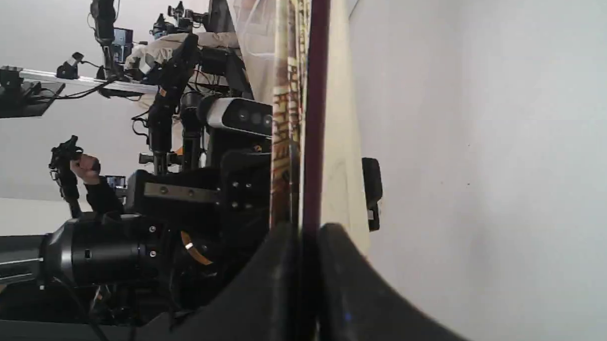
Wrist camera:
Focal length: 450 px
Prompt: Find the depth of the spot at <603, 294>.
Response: 0.213 m

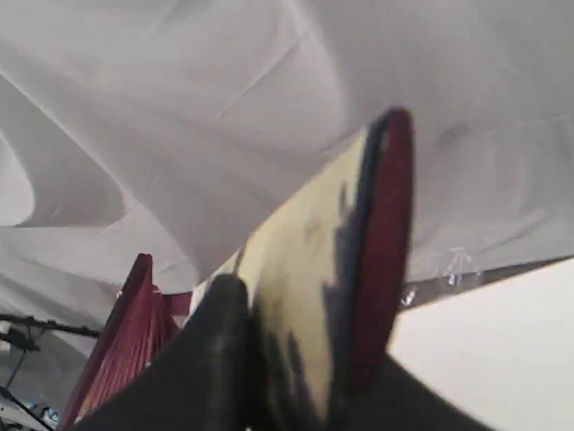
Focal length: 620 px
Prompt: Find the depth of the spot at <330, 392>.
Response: 0.077 m

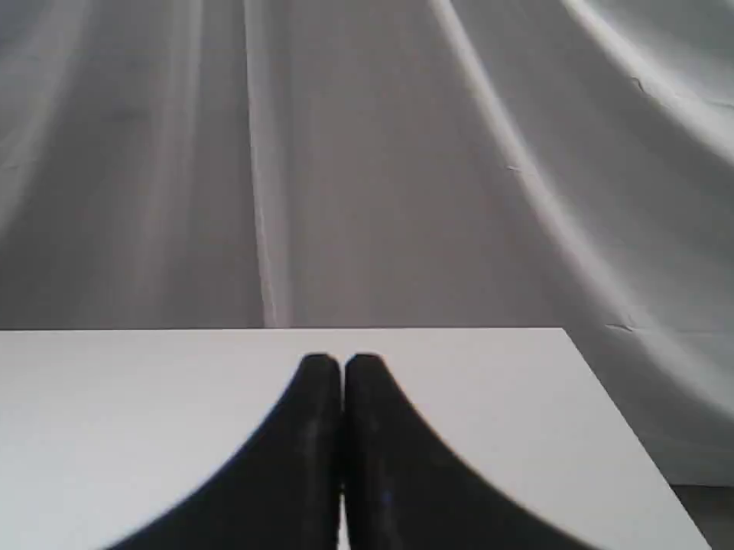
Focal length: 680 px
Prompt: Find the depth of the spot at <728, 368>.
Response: 1.004 m

